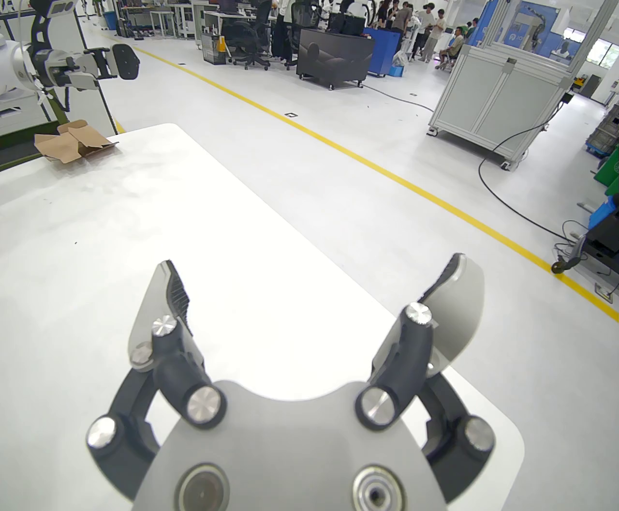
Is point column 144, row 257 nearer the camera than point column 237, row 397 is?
No.
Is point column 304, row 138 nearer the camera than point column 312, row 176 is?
No.
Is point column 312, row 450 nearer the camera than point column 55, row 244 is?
Yes.
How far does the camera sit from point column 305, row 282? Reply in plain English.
The depth of point column 305, row 282 is 373 mm.
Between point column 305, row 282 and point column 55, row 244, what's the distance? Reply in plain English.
The vector from point column 305, row 282 to point column 55, row 244 has a length of 425 mm.
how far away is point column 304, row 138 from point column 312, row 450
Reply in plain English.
Point column 312, row 450 and point column 304, row 138 are 2255 mm apart.
